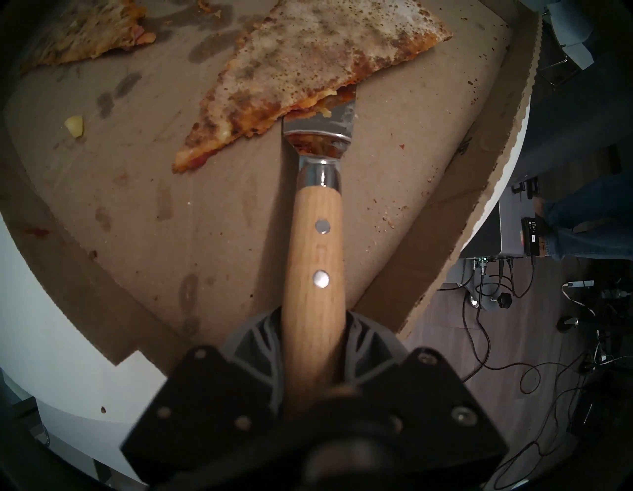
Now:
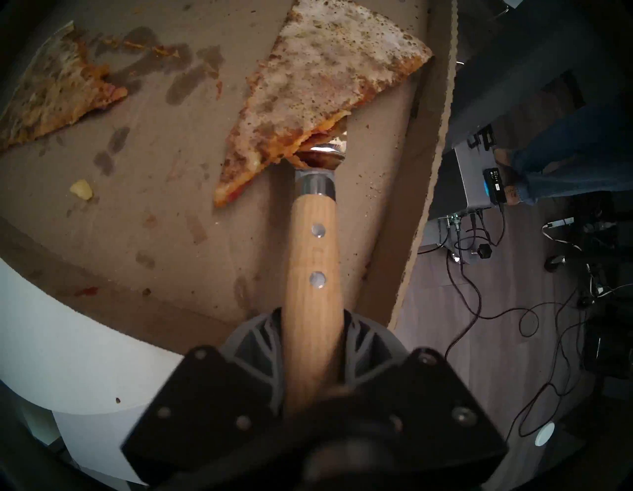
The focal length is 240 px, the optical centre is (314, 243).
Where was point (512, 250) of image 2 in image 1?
[530, 304]
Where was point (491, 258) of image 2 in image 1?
[510, 309]
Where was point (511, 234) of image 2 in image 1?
[532, 287]
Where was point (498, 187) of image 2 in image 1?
[533, 239]
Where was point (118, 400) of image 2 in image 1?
[103, 410]
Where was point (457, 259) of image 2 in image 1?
[475, 303]
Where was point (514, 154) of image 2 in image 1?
[549, 205]
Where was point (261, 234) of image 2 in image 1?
hidden
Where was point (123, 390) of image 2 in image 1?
[111, 400]
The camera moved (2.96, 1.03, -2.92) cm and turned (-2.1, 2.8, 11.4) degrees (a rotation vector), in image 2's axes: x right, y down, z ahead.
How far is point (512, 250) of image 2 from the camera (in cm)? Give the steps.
In image 1: (530, 304)
Lens distortion: too large to triangulate
Depth ~ 104.3 cm
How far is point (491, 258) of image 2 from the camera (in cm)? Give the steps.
In image 1: (510, 309)
Lens distortion: too large to triangulate
Depth ~ 102.1 cm
